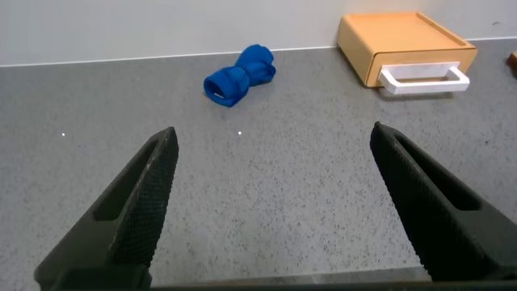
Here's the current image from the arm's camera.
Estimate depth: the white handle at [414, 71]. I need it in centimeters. 49.9 cm
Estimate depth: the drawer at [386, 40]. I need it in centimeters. 53.0 cm
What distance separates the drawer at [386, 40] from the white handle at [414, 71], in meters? 0.086 m
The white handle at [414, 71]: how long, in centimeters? 15.2 cm
